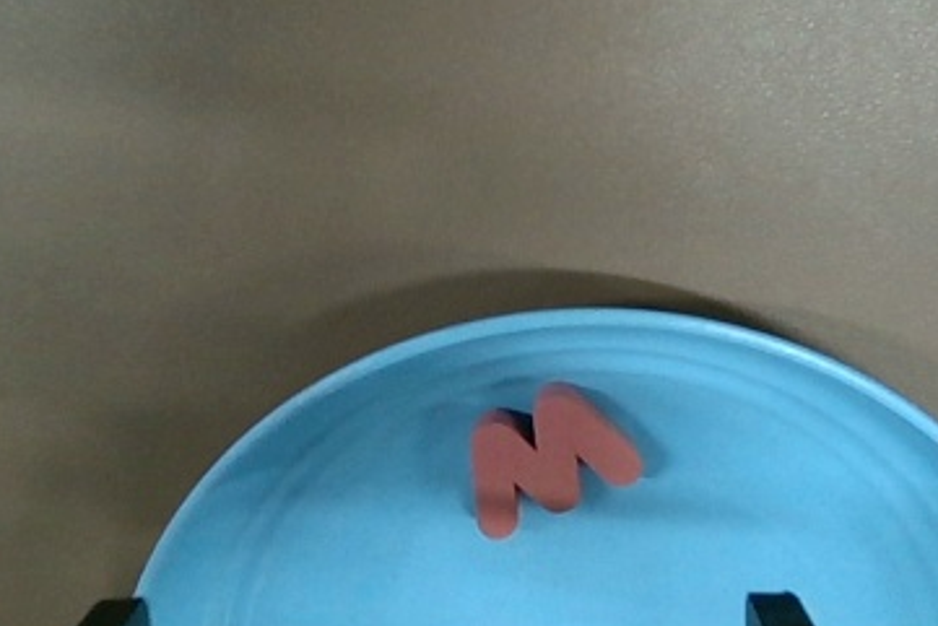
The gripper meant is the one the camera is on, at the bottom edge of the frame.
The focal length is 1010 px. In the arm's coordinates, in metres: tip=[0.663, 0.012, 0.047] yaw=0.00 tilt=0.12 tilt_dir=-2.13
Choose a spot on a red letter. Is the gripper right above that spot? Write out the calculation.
Red letter: at (549, 463)
Going straight down, the gripper lands at: (475, 488)
Gap right in the image: about 0.015 m
Gap up in the image: about 0.006 m
Image right, in the arm's axes = (cos(yaw), sin(yaw)) = (cos(0.00), sin(0.00)) = (1.000, 0.000)
Image up, in the arm's axes = (-sin(yaw), cos(yaw)) = (0.000, 1.000)
Move = gap right * image right + gap up * image up = 0.015 * (1.000, 0.000) + 0.006 * (0.000, 1.000) = (0.015, 0.006) m
New position = tip + move = (0.663, 0.012) + (0.015, 0.006) = (0.678, 0.018) m
Distance to move = sqrt(0.015^2 + 0.006^2) = 0.016 m
Lined up (within 0.02 m)? 0.016 < 0.02, so yes
